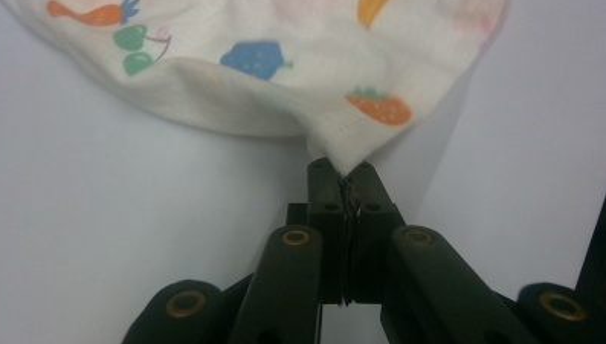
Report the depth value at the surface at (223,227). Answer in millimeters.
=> Approx. 130 mm.
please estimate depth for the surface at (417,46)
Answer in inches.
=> Approx. 5.5 in.
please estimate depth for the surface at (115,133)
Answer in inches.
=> Approx. 5.9 in.
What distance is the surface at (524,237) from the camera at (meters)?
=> Approx. 0.116 m.
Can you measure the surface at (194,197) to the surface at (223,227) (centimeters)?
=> Approx. 1.8 cm.
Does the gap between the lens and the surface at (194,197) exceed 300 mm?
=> No.
